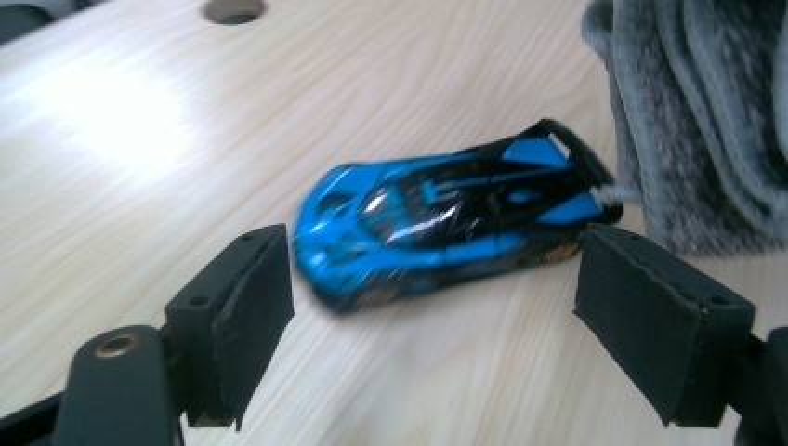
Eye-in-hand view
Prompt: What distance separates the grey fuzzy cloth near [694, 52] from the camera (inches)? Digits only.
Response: 5.0

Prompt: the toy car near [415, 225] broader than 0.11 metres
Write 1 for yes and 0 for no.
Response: 0

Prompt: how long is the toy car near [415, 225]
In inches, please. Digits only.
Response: 5.9

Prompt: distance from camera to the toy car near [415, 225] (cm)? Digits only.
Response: 17.6

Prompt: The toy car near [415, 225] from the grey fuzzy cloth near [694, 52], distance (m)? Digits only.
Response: 0.113

